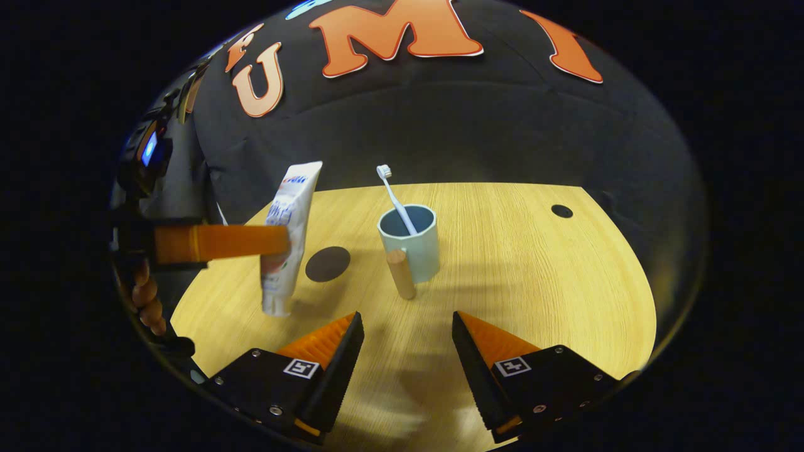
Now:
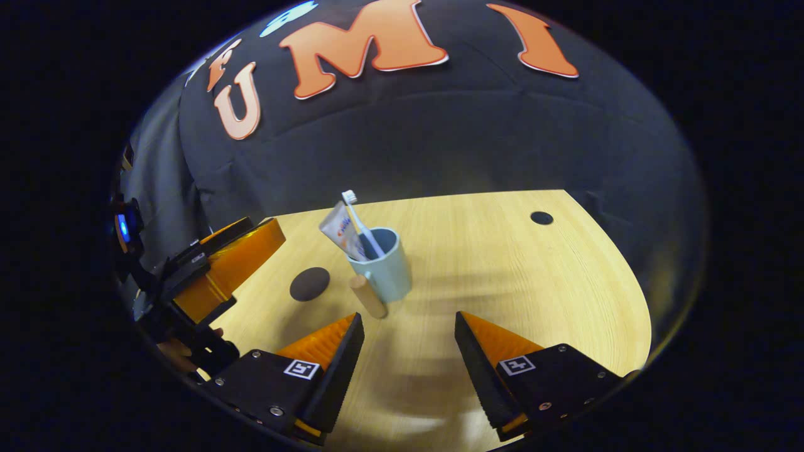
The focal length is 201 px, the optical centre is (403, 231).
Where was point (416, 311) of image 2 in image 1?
[441, 295]
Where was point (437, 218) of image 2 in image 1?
[461, 203]
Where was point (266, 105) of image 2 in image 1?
[289, 83]
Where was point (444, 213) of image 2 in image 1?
[468, 200]
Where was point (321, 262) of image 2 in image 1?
[340, 241]
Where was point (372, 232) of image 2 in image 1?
[405, 209]
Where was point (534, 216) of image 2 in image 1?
[554, 208]
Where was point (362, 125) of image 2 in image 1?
[391, 106]
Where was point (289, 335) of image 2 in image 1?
[301, 318]
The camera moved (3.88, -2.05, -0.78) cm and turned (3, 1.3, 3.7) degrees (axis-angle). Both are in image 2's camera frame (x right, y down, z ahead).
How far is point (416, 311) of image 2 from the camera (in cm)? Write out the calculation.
In image 1: (441, 295)
Lens distortion: too large to triangulate
Estimated depth ~ 26.9 cm
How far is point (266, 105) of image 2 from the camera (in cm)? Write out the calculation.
In image 1: (289, 83)
Lens distortion: too large to triangulate
Estimated depth ~ 35.7 cm
